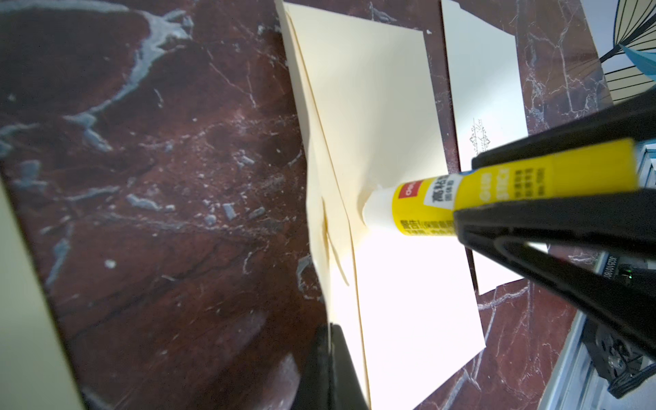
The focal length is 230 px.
camera to the envelope at (362, 89) distance pls
In centimetres, please. Digits only.
14.2
I'm checking: the glue stick at (444, 202) further than 20cm from the camera?
No.
How much extra distance from the camera does pixel (443, 258) have compared with pixel (376, 226), in centimetres? Digits only.
3.4
Is distance camera to pixel (474, 25) smaller than 30cm?
Yes.
Say whether pixel (596, 295) is located less than 5.1cm from the camera that shot this.
No.
Please report the distance between the lens and pixel (91, 304). In centimetres, please. Digits only.
8.1
